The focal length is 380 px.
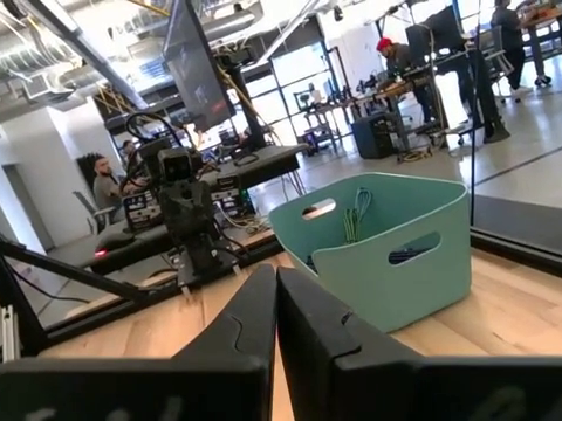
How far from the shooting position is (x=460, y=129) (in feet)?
12.913

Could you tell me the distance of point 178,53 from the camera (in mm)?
1243

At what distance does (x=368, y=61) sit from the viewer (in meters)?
4.989

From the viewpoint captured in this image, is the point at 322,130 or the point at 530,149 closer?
the point at 530,149

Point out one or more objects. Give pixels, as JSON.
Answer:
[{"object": "seated person", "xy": [110, 177]}]

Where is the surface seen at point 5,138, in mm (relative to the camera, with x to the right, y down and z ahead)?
(-3581, -938, 4591)

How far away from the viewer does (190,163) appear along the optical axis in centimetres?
58.5

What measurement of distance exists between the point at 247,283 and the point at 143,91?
517.5cm

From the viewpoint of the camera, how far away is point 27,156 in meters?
4.689

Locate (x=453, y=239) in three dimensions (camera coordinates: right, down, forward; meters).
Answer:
(0.176, 0.030, 0.409)

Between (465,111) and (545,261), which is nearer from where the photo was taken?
(545,261)

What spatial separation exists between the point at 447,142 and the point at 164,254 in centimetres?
368.5

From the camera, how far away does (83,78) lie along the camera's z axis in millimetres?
4504

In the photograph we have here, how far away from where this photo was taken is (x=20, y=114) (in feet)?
15.171

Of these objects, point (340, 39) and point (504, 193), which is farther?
point (340, 39)

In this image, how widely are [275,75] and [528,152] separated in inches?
116.83

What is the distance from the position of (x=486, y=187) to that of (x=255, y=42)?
3410 mm

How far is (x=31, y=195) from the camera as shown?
186.23 inches
